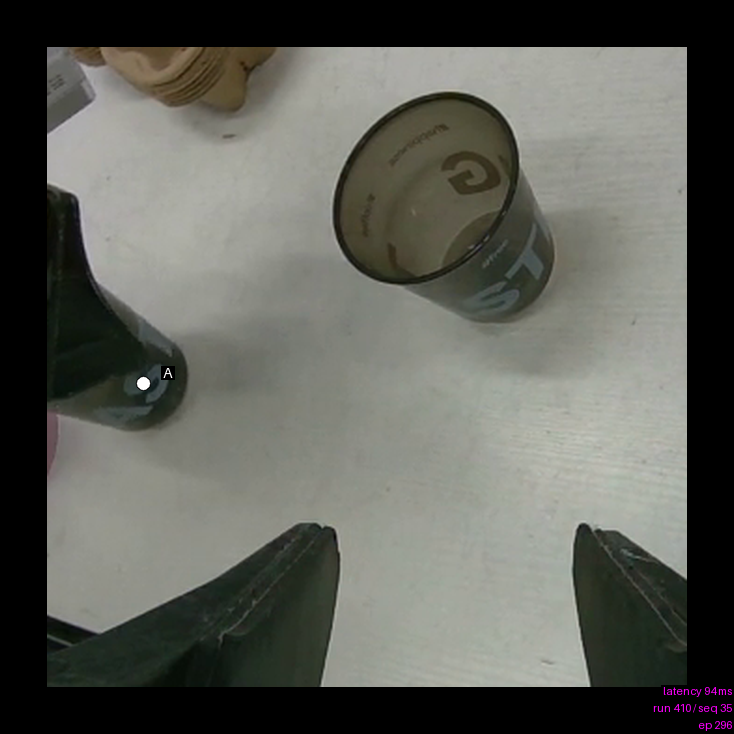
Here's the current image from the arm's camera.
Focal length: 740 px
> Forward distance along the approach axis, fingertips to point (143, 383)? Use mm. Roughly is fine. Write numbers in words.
Two hundred ten millimetres
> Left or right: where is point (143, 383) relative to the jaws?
Left
